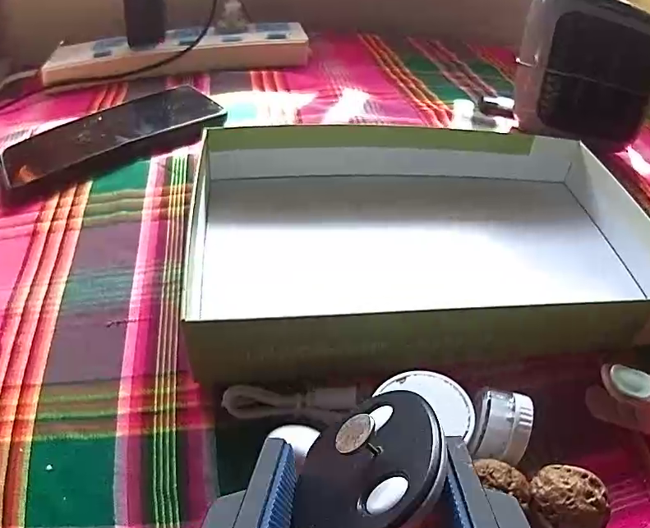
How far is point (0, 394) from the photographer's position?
0.179 metres

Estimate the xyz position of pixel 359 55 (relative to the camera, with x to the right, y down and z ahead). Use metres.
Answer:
(0.033, -0.220, 0.500)

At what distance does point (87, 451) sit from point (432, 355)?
5.54 inches

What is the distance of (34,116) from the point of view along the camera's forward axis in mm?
377

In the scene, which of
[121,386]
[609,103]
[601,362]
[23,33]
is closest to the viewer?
[121,386]

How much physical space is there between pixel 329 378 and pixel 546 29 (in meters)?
0.304

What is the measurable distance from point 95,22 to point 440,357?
0.582 m

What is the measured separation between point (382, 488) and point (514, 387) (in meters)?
0.124

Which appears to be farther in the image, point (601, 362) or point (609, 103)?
point (609, 103)

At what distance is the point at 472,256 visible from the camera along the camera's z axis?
25.7 cm

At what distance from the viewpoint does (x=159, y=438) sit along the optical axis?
0.173 meters

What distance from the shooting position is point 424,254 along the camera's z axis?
10.06 inches

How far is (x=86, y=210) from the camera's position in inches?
10.72

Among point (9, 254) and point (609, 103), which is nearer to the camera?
point (9, 254)

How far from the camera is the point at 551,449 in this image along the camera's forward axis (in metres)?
0.176

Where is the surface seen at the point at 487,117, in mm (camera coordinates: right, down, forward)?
(135, -127, 402)

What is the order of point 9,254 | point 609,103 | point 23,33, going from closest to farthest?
point 9,254 → point 609,103 → point 23,33

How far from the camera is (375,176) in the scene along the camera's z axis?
0.306 m

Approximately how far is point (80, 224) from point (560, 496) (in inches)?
10.49

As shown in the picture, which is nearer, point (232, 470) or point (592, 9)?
point (232, 470)

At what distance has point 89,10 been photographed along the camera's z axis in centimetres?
52.1

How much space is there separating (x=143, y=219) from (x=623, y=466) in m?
0.266

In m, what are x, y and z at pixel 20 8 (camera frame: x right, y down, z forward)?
(-0.383, -0.331, 0.495)
